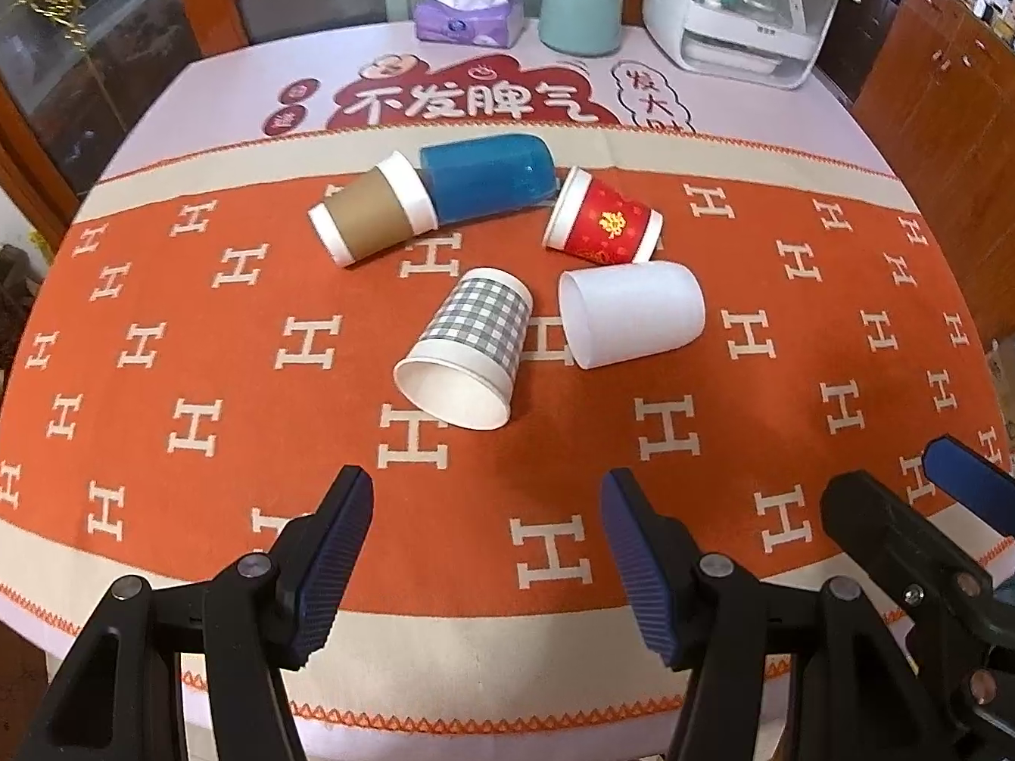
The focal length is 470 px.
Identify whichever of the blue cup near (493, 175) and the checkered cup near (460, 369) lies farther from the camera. The blue cup
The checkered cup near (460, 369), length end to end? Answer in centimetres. Roughly 10.6cm
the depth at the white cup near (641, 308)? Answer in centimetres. Roughly 30.1cm
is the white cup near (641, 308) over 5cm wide Yes
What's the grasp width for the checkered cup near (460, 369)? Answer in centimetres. Roughly 6.2cm
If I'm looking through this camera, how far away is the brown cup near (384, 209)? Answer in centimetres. Roughly 34.1cm
